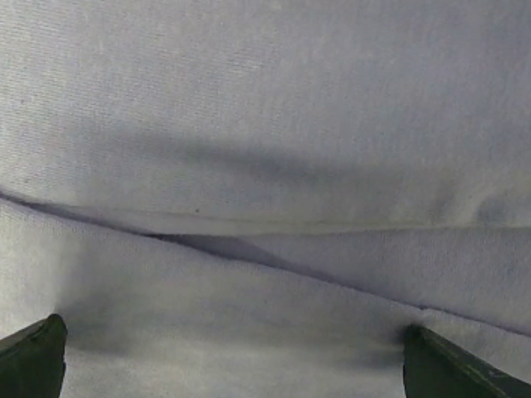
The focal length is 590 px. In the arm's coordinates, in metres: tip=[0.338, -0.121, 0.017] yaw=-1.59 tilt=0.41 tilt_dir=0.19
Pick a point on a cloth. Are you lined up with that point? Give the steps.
Cloth: pixel (250, 138)
Where the gripper would land: (236, 321)
Offset right in the image ~ 0.004 m
Offset up in the image ~ 0.050 m
Image right, in the arm's axes = (cos(yaw), sin(yaw)) = (cos(-1.59), sin(-1.59)) = (-0.019, -1.000)
Image up, in the arm's axes = (-sin(yaw), cos(yaw)) = (1.000, -0.019)
Move = offset right * image right + offset up * image up = 0.004 * (-0.019, -1.000) + 0.050 * (1.000, -0.019) = (0.050, -0.005) m
Goal = tip + move = (0.338, -0.121) + (0.050, -0.005) = (0.388, -0.126) m
Length of the move = sqrt(0.050**2 + (-0.005)**2) = 0.050 m
Lined up (within 0.02 m)? 0.050 >= 0.02, so no
